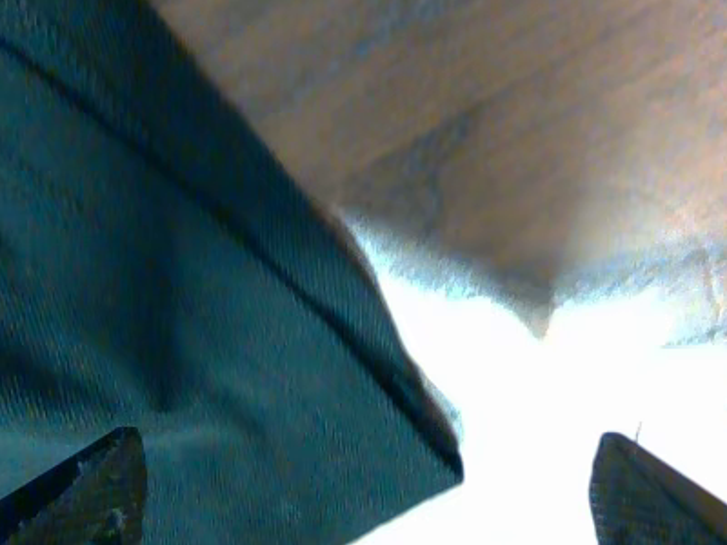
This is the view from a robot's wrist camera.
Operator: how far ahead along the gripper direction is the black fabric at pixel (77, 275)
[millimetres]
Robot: 31 mm
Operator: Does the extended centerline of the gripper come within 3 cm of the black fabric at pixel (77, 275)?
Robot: no
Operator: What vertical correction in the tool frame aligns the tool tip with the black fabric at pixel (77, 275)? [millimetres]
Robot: 21 mm up
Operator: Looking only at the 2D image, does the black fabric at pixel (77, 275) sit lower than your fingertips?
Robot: no
